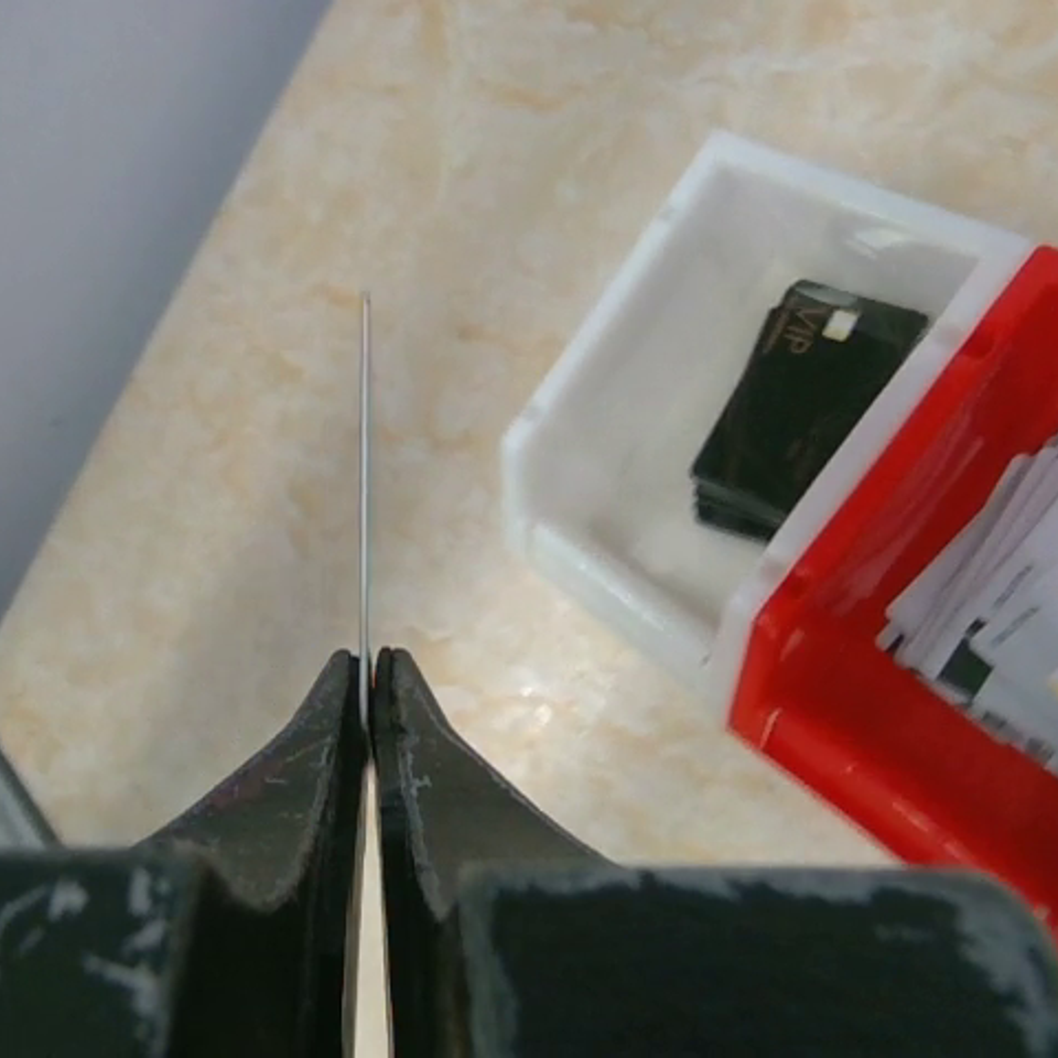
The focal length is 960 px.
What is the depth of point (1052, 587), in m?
0.30
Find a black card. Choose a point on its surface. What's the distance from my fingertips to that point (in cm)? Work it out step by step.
Where the fingertips would meet: at (374, 667), depth ≈ 14.9 cm
Black card: at (836, 340), depth ≈ 36.3 cm
Ahead = object depth − fingertip depth = 36.3 − 14.9 = 21.4 cm
Right of the fingertips ≈ 17.1 cm
Down from the fingertips ≈ -9.5 cm
Straight-line distance = √(ahead² + right² + down²) = √(21.4² + 17.1² + (-9.5)²) = 29.0 cm
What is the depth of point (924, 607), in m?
0.34
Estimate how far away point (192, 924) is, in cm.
3.4
